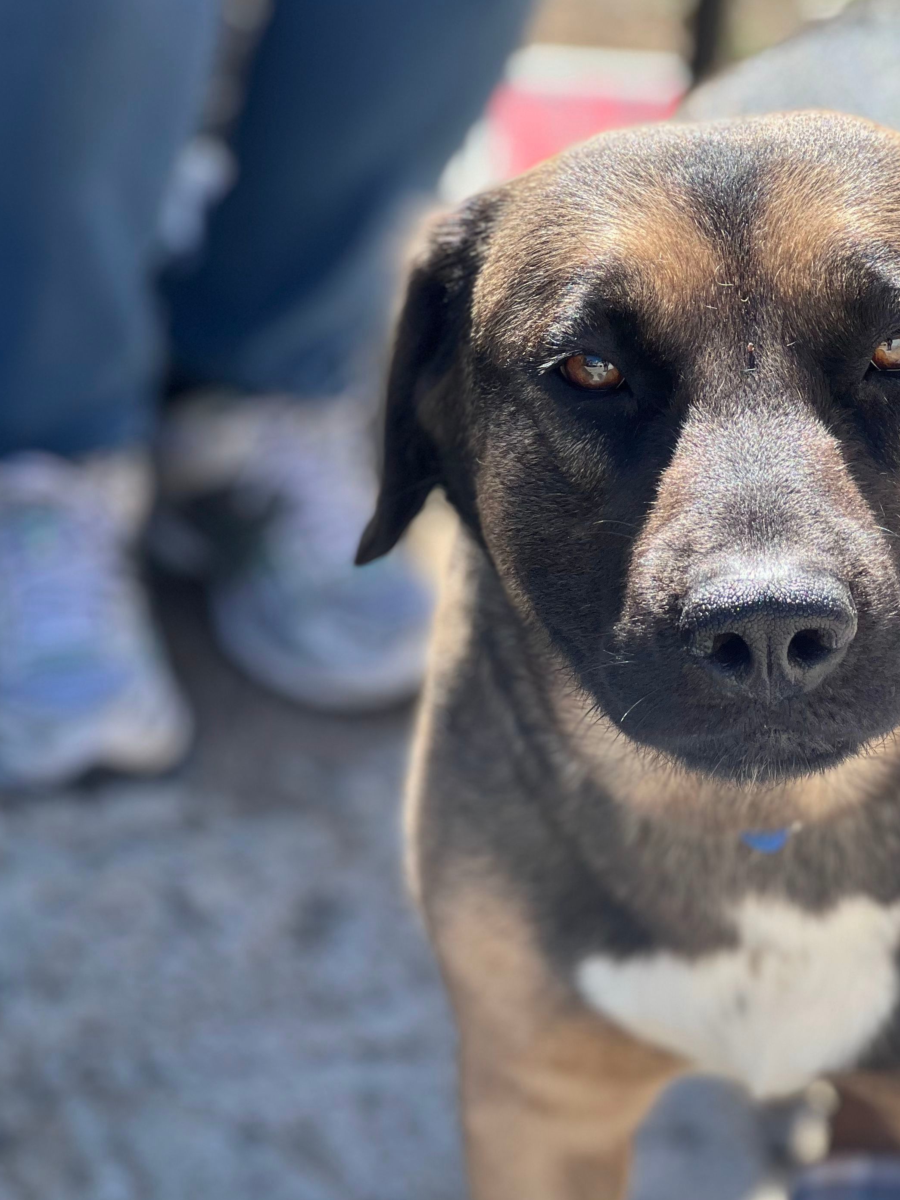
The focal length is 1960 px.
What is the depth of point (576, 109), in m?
1.55
